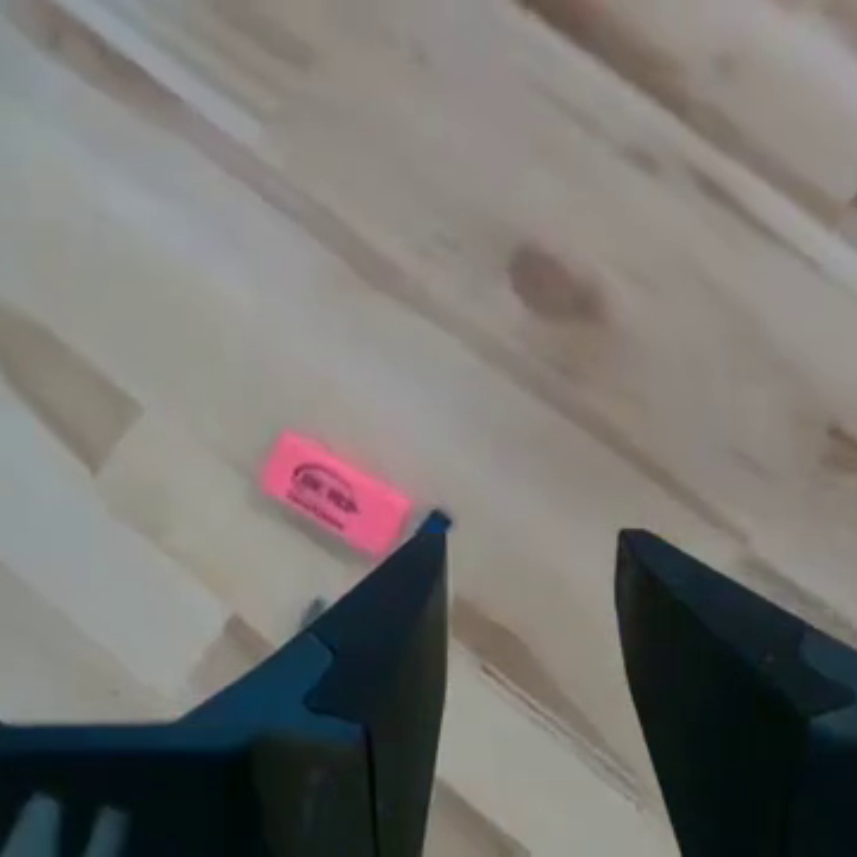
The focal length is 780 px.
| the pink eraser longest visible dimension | 5.2 centimeters |
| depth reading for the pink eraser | 25.9 centimeters |
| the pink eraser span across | 2.2 centimeters |
